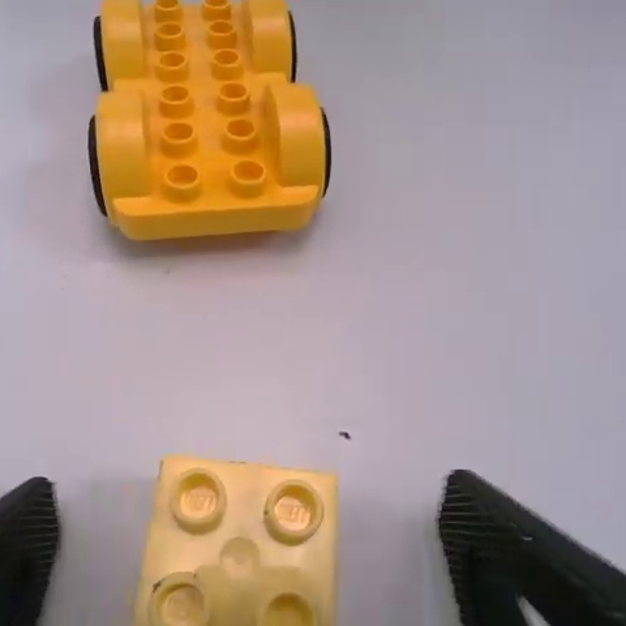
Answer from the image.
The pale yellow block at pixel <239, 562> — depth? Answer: I'd say 8.0 centimetres.
